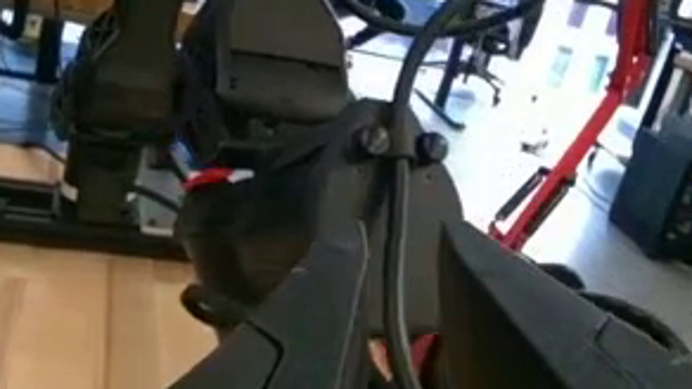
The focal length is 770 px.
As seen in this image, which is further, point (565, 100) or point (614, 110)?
point (565, 100)

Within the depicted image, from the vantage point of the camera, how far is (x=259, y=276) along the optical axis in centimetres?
28.3

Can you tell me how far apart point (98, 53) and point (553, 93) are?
16.070 ft

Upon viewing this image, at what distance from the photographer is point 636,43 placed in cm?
61.9

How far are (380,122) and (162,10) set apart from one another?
30.1 cm

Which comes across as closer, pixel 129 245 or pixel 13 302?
pixel 13 302

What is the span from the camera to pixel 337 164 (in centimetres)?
25.4

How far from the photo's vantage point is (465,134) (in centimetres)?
434.4

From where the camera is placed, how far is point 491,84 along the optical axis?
5.092 metres

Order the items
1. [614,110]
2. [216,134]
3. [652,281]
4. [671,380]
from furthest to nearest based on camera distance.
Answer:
1. [652,281]
2. [614,110]
3. [216,134]
4. [671,380]

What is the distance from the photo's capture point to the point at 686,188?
3216 millimetres

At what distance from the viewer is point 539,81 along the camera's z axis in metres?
5.145

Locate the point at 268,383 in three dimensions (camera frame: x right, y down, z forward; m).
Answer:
(-0.006, 0.015, 0.065)

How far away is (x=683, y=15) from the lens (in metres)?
3.798

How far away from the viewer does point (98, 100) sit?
53.0 centimetres

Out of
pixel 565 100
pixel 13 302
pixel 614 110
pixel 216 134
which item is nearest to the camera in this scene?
pixel 216 134

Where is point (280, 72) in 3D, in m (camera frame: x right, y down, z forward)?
(-0.028, -0.052, 0.325)

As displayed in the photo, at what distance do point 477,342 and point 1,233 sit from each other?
21.36 inches

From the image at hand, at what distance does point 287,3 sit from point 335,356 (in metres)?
0.284

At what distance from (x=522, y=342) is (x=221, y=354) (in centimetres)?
2.8

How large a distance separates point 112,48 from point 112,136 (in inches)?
2.88

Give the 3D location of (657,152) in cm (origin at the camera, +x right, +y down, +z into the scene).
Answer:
(136.5, -18.7, 337.5)

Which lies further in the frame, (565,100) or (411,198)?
(565,100)
